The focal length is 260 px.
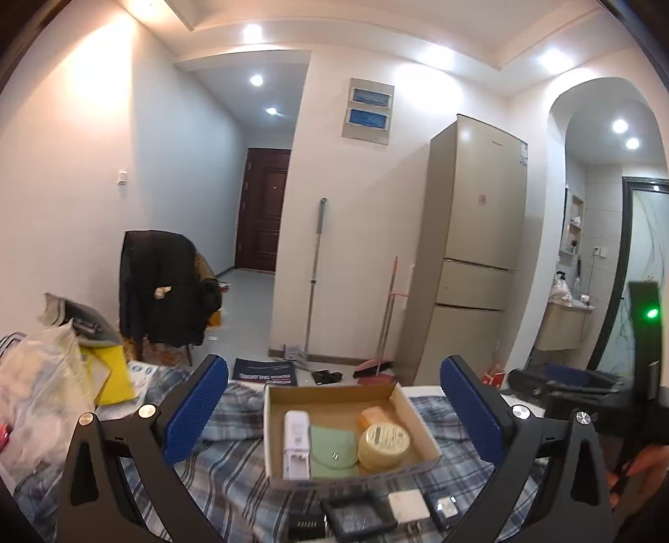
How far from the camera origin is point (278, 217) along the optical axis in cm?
414.1

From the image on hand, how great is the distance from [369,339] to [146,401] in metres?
1.664

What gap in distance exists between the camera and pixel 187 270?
1.251 m

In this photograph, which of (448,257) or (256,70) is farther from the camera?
(256,70)

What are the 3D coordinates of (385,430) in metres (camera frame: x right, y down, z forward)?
(0.073, 0.212, 0.317)

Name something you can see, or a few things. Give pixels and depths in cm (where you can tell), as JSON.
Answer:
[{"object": "cardboard box", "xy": [413, 410], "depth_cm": 37.4}, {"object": "yellow package", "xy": [115, 369]}, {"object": "pale green pouch", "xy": [332, 444], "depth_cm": 32.0}, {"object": "white plastic bag", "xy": [42, 388]}]

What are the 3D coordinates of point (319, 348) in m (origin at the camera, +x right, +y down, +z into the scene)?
(-0.111, 0.493, 1.860)

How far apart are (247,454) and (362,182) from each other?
1.626 metres

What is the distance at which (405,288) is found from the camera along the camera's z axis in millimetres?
1764

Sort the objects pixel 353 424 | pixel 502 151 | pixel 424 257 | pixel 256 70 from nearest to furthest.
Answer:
1. pixel 353 424
2. pixel 502 151
3. pixel 424 257
4. pixel 256 70

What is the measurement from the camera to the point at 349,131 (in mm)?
1517

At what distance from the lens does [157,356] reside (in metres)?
1.471

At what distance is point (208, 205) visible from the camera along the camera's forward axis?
2.958 m

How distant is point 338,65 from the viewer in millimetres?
1381

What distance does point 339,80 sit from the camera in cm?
141.7

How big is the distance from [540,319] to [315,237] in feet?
5.717

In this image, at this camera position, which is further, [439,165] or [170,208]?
[170,208]

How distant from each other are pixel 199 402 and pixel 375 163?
5.732ft
